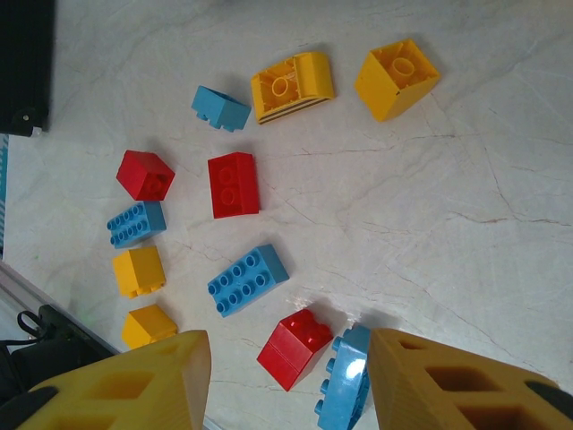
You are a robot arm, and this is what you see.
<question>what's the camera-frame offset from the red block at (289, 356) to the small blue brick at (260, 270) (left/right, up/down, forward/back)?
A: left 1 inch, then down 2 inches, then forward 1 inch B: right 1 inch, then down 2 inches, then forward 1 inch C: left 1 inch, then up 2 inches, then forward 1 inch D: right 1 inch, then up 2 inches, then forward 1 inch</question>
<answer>C</answer>
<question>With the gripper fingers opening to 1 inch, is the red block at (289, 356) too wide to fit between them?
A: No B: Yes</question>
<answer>B</answer>
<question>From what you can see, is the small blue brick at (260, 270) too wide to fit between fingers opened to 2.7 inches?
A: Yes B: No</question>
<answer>B</answer>
